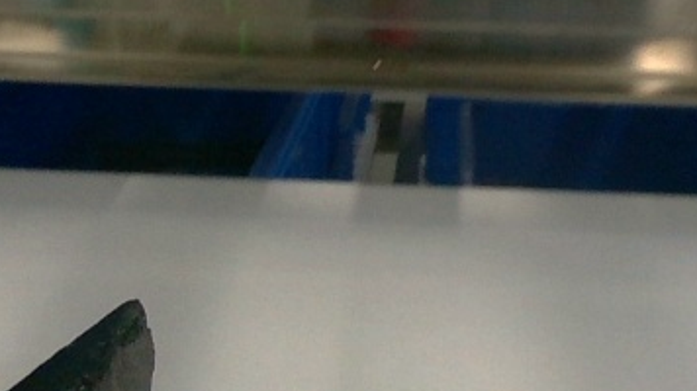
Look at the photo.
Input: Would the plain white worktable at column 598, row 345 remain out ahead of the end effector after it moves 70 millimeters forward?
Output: yes
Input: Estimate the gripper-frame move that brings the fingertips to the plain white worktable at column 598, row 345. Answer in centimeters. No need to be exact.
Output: 7 centimeters right; 17 centimeters down; 18 centimeters forward
